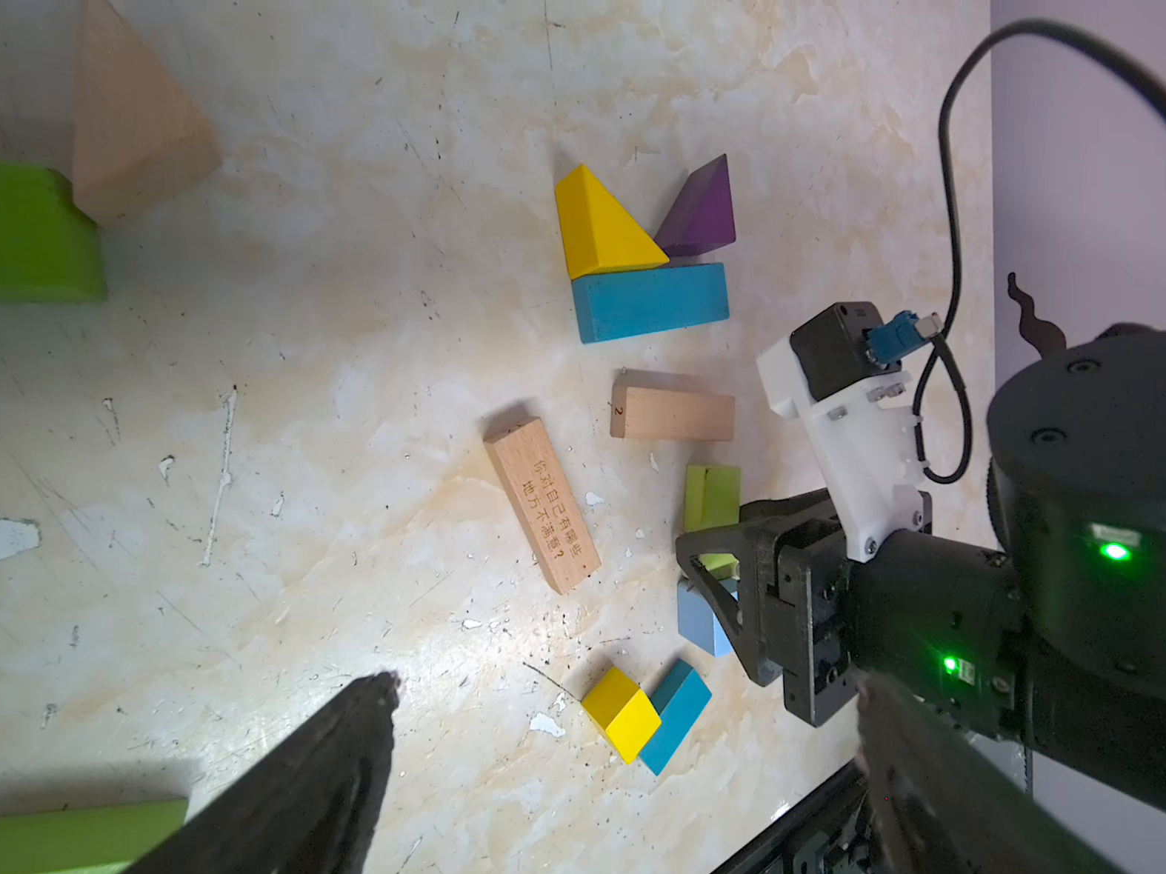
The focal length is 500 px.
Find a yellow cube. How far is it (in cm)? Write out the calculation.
Location: (623, 714)
Edge pixels: (601, 731), (646, 696)
Apparent size = sqrt((646 - 601)^2 + (731 - 696)^2) = 57 px
True size: about 2.6 cm
Distance from the camera = focal length * true size / apparent size = 500 * 2.6 / 57 = 22.8 cm
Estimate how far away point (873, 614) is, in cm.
18.8
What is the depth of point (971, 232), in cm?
46.7
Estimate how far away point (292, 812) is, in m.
0.071
